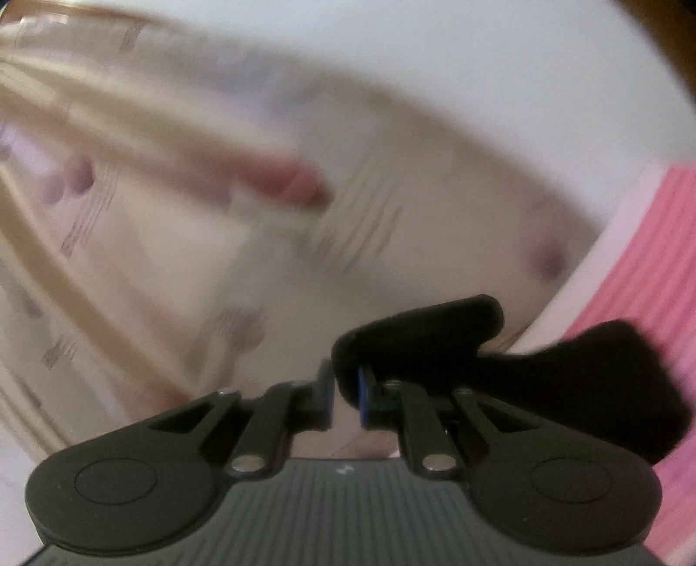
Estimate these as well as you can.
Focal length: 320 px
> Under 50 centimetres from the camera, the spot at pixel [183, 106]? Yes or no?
yes
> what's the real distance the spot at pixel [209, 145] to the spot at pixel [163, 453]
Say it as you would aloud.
thirty-nine centimetres
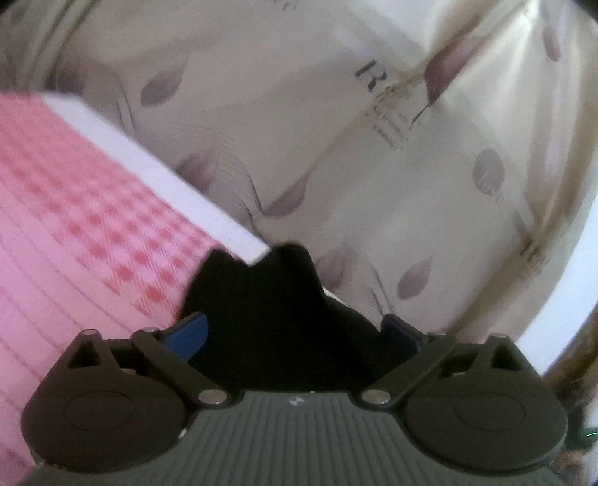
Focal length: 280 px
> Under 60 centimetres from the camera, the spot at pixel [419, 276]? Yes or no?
yes
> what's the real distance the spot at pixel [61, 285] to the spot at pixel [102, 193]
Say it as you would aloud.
twelve centimetres
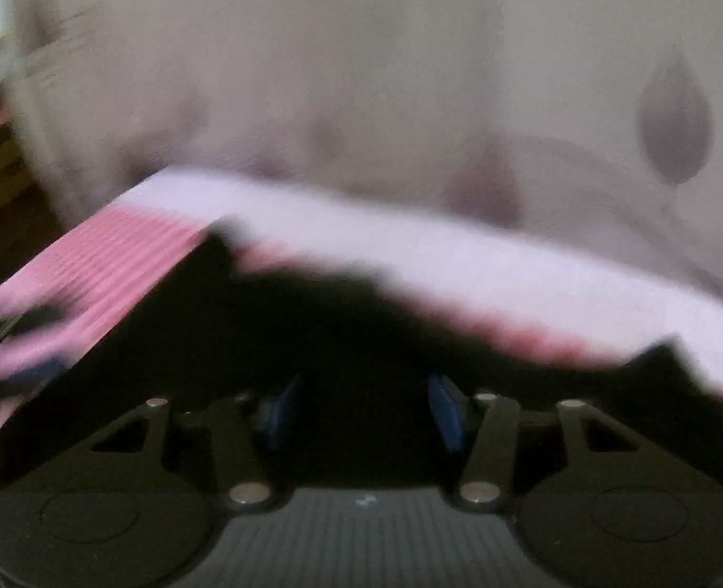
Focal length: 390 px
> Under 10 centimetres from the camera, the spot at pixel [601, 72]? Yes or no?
no
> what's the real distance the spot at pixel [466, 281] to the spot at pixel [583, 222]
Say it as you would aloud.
twelve centimetres
